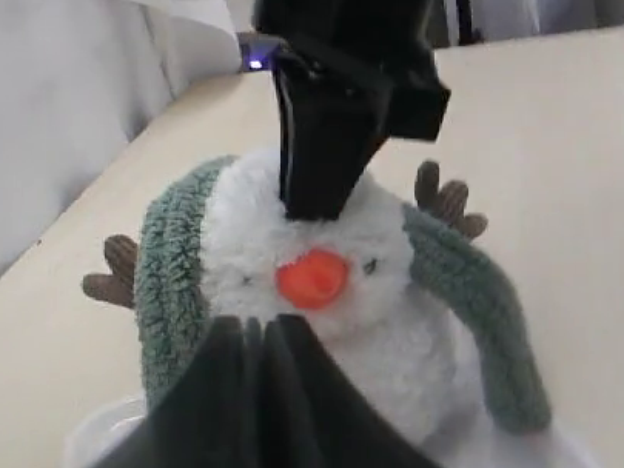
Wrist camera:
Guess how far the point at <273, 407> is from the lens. Approx. 3.6 inches.
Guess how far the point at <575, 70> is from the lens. Approx. 32.9 inches.
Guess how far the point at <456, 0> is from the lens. Approx. 43.6 inches.
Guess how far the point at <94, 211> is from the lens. Approx. 30.3 inches.
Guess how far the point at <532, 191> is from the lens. Approx. 24.9 inches.
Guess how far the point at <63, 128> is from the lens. Approx. 31.2 inches.
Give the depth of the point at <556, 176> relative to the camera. Approx. 25.5 inches.
